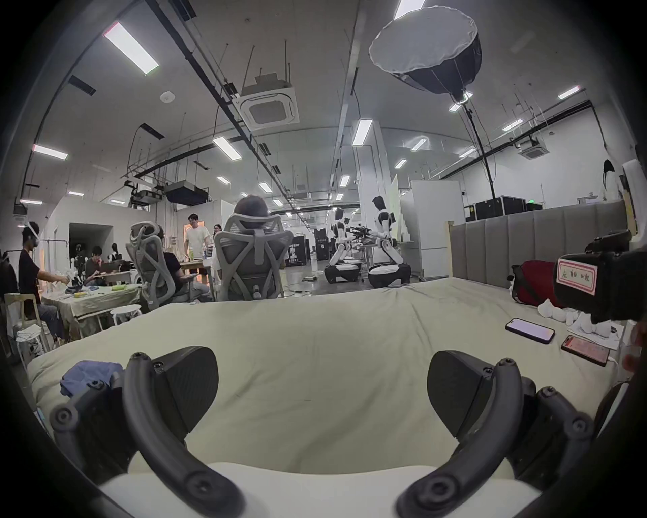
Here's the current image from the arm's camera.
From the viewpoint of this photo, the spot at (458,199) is 2839 mm away.
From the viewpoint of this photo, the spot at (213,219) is 6488 mm away.
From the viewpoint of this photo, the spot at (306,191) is 8681 mm away.
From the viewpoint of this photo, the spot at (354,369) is 374 mm away.
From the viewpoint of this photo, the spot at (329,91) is 3926 mm away.
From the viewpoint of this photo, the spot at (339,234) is 3857 mm away.
